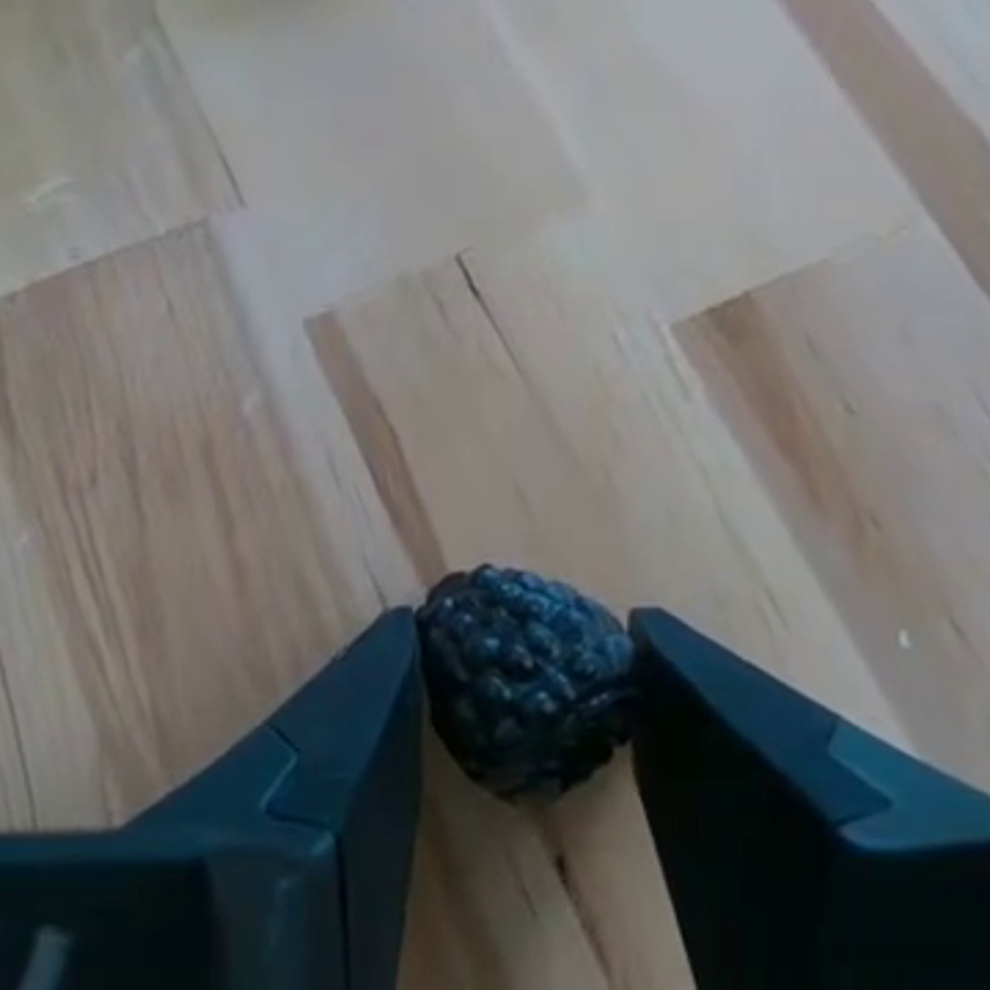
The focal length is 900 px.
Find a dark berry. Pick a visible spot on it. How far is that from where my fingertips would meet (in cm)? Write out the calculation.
Where the fingertips would meet: at (534, 652), depth ≈ 10.9 cm
Dark berry: at (523, 677), depth ≈ 9.8 cm
Ahead = object depth - fingertip depth = 9.8 - 10.9 = -1.1 cm
Right of the fingertips ≈ -0.2 cm
Down from the fingertips ≈ 0.1 cm
Total distance = sqrt(ahead^2 + right^2 + down^2) = sqrt((-1.1)^2 + (-0.2)^2 + 0.1^2) = 1.1 cm
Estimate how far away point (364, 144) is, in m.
0.134
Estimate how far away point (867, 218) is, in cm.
13.2
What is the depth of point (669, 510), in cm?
11.8
